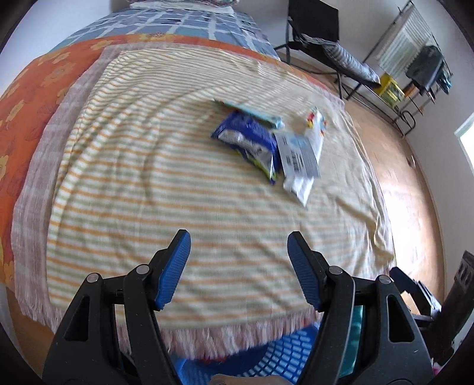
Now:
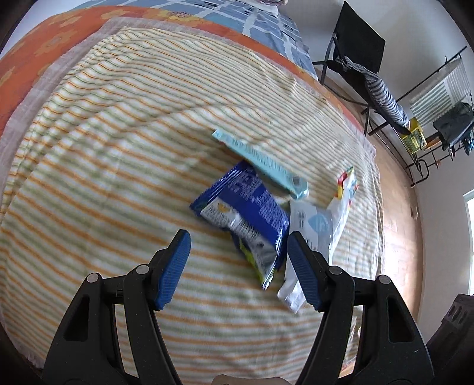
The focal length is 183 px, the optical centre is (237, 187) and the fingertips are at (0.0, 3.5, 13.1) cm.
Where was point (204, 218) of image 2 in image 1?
[221, 140]
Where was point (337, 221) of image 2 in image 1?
[313, 141]
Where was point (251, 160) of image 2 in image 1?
[240, 108]
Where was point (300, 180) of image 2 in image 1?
[275, 117]
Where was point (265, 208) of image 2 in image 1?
[256, 129]
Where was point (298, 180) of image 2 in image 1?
[275, 117]
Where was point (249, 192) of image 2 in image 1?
[244, 123]
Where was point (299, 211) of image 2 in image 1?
[282, 136]
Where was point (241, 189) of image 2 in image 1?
[239, 123]
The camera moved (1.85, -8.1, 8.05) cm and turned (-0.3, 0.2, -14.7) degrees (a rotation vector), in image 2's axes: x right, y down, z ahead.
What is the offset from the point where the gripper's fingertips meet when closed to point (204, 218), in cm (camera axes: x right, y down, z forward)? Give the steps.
In image 1: (221, 140)
Lens distortion: small
With the camera's turn undone = (221, 140) rotated by (0.3, -0.2, 14.7) degrees = (233, 136)
Parallax in y = 136 - 218 = -82 px
Pixels from centre = 136 - 187 = -51 px
Depth = (focal length * move down - pixels from centre * move ahead) / parallax = (183 * (-8.1) - (-51) * 8.05) / (-82) = (-1482.3 - (-410.55)) / (-82) = -1071.75 / (-82) = 13.1 cm
Right of the camera = (x - centre x) * depth / focal length = (204 - 237) * 13.1 / 183 = -2.4 cm
Down from the camera = (y - centre y) * depth / focal length = (218 - 187) * 13.1 / 183 = 2.2 cm
From the fingertips = (right, down, depth) - fingertips = (-2.4, 2.2, 13.1) - (0.0, 3.5, 13.1) = (-2.4, -1.3, 0.0) cm
Between the fingers? maybe
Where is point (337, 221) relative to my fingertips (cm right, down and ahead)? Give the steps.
In image 1: (313, 141)
Lens distortion: too large to triangulate
Depth: about 18.8 cm
Right of the camera: about 11.6 cm
Down from the camera: about 4.0 cm
From the fingertips = (right, down, depth) - fingertips = (11.6, 4.0, 18.8) - (0.0, 3.5, 13.1) = (11.6, 0.5, 5.7) cm
Between the fingers? no
